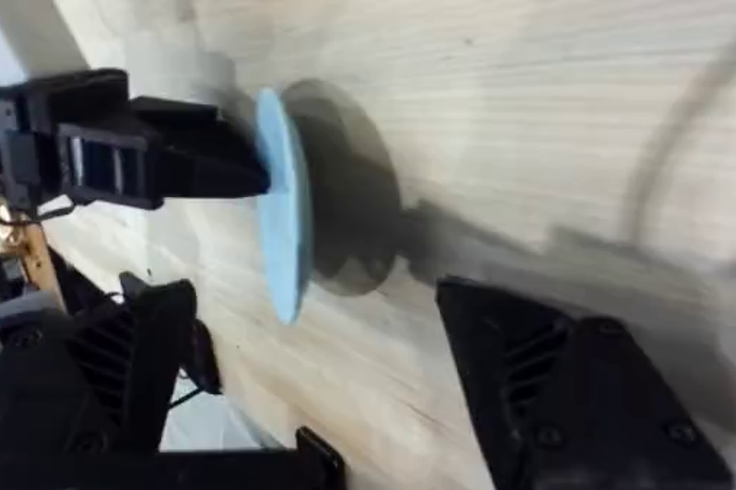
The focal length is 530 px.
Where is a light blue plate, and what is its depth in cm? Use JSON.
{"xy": [292, 237], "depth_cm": 21.8}
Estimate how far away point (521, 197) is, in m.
0.186
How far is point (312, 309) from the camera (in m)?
0.319
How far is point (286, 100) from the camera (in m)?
0.273
